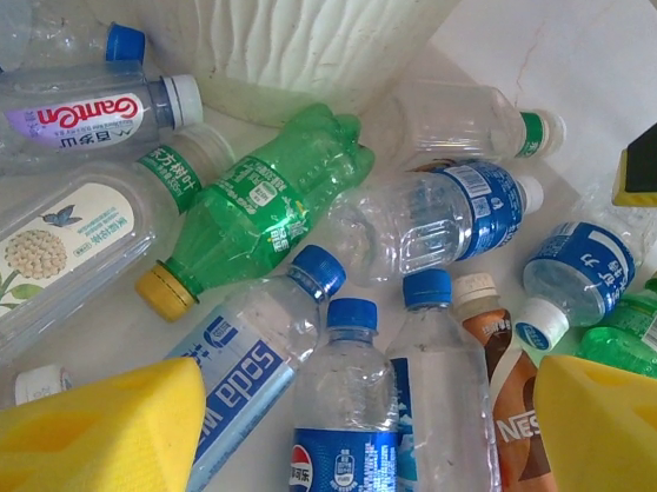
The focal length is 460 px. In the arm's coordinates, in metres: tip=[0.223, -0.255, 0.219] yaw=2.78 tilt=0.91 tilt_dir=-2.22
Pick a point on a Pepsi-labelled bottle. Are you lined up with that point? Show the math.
Pepsi-labelled bottle: at (350, 423)
Going straight down, the gripper lands at: (266, 398)
Offset right in the image ≈ 0.041 m
Offset up in the image ≈ -0.011 m
Image right, in the arm's axes = (cos(yaw), sin(yaw)) = (cos(2.78), sin(2.78)) = (-0.935, 0.354)
Image up, in the arm's axes = (-sin(yaw), cos(yaw)) = (-0.354, -0.935)
Move = offset right * image right + offset up * image up = 0.041 * (-0.935, 0.354) + (-0.011) * (-0.354, -0.935) = (-0.034, 0.025) m
Goal = tip + move = (0.223, -0.255) + (-0.034, 0.025) = (0.189, -0.230) m
Length of the move = sqrt((-0.034)^2 + 0.025^2) = 0.042 m
Lined up (within 0.02 m)? 0.042 >= 0.02, so no
